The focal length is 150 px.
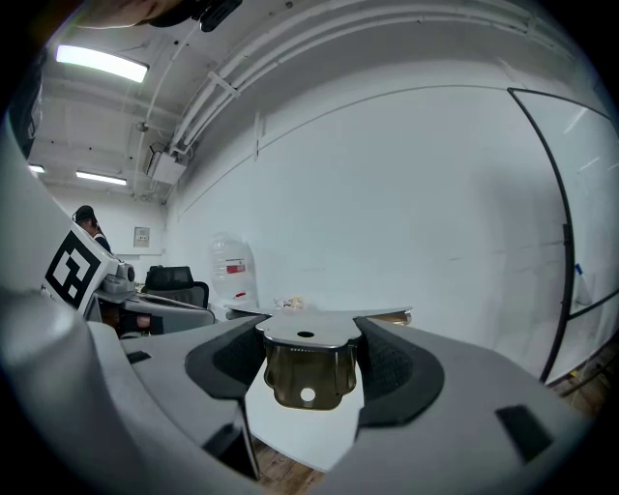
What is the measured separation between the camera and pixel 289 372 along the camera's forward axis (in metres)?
0.074

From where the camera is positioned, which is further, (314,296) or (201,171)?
(201,171)

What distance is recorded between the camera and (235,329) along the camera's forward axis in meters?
0.078

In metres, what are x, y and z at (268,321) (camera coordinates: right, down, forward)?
(-0.033, 0.057, 0.102)

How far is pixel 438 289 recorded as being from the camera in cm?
53.4

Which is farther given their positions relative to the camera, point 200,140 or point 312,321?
point 200,140

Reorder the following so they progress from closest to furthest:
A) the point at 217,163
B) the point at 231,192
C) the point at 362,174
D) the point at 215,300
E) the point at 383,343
the point at 383,343, the point at 362,174, the point at 215,300, the point at 231,192, the point at 217,163

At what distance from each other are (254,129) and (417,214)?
1645mm

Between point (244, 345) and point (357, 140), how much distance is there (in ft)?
3.341

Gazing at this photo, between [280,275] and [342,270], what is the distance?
43.8 centimetres

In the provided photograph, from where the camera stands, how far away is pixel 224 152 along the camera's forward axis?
154.0 cm

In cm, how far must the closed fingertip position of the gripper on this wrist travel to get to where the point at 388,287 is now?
68.1

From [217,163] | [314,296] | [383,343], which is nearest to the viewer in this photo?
[383,343]

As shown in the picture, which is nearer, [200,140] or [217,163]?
[217,163]

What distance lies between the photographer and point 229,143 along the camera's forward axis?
150.1 cm

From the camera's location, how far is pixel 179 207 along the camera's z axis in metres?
2.486

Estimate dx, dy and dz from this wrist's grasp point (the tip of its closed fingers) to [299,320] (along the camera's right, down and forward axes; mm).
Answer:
(-3, 5, 2)

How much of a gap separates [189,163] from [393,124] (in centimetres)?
357.3

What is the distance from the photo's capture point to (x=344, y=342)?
7.3cm

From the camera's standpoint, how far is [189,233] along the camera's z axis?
2.030m

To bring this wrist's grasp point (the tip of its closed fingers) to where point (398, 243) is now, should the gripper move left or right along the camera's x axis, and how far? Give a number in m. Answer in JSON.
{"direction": "right", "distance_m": 0.425}

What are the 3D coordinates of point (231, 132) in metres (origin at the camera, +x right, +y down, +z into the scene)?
(-1.059, -1.514, 1.506)

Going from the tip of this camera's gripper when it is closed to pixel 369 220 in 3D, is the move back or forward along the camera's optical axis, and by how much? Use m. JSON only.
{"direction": "forward", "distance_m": 0.604}

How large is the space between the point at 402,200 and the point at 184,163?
3.302 meters

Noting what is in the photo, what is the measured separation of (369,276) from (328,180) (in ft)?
1.960

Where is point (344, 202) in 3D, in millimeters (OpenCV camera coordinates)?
(185, -246, 780)

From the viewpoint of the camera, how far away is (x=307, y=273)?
0.880m
